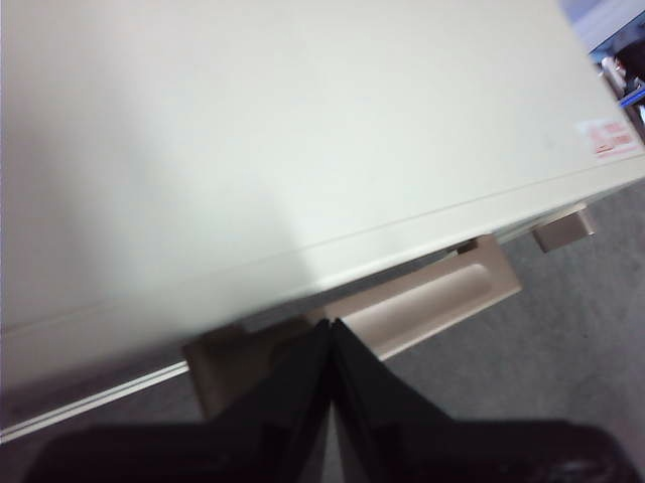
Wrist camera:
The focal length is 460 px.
Along where the gripper points, the separation between its tips and the handle at 423,296 is 4 centimeters.
To line up with the handle at 423,296, the gripper must shift right.
